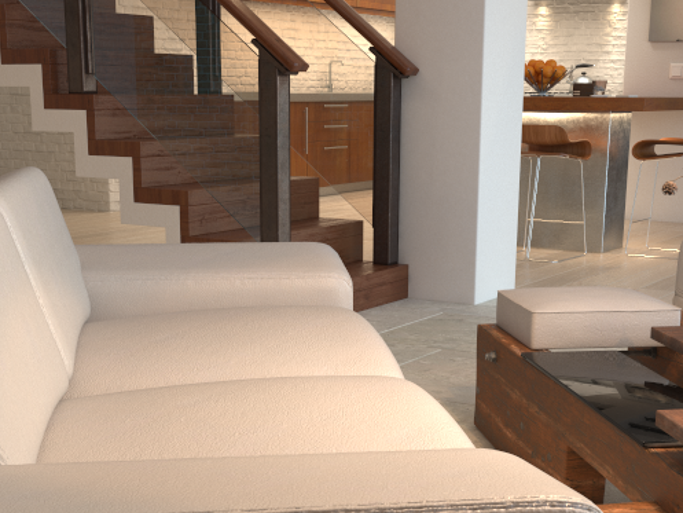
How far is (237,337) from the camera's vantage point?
256 cm

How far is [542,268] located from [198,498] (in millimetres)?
5576

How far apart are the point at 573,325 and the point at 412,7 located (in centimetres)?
277

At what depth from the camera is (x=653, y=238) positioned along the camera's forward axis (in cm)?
815

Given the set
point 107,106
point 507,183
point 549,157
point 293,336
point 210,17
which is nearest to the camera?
point 293,336

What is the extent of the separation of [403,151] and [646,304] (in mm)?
2616

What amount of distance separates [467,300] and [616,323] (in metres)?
2.44

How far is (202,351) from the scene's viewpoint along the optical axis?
2.48 meters

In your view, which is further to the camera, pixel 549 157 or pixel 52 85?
pixel 549 157

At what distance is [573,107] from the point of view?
6.95 metres

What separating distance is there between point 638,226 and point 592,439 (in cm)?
667

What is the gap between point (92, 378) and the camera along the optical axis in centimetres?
238

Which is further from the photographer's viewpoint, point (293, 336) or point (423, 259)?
point (423, 259)

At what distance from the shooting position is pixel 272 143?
15.8 feet

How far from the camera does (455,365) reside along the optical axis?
426cm

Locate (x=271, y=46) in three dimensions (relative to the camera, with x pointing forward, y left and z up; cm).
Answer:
(475, 27, 79)

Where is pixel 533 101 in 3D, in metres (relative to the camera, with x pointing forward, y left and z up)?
(7.07, -1.11, 0.88)

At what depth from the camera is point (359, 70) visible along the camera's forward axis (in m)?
5.64

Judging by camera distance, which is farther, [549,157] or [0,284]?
[549,157]

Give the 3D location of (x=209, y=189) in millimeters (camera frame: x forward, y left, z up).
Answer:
(5045, 545, 271)

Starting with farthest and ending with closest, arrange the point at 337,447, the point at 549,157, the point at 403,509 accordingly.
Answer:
the point at 549,157
the point at 337,447
the point at 403,509

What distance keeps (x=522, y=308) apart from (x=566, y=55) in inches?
381

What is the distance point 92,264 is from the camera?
125 inches
